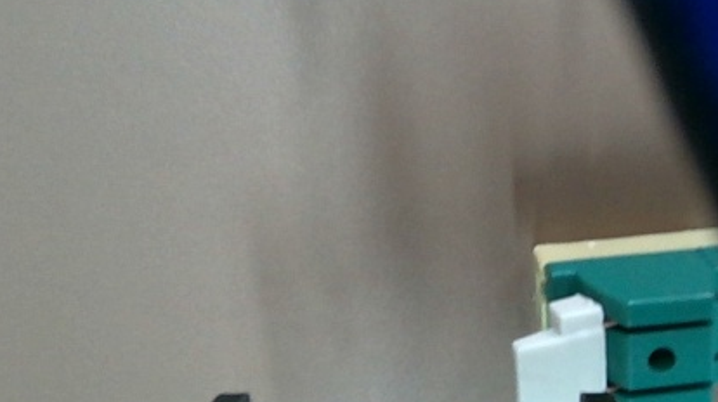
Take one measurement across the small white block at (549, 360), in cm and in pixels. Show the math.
True span ≈ 2.6 cm
Edge pixels: (516, 362), (604, 357)
Apparent span = √((604 − 516)² + (362 − 357)²) = 88 px
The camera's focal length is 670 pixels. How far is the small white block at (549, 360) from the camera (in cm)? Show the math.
Depth = focal length × true span ÷ apparent span = 670 × 2.6 ÷ 88 = 19.8 cm
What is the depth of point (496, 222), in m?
0.235
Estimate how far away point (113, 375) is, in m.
0.243
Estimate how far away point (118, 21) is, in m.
0.212
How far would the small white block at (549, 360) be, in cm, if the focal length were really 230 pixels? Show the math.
Depth = focal length × true span ÷ apparent span = 230 × 2.6 ÷ 88 = 6.8 cm
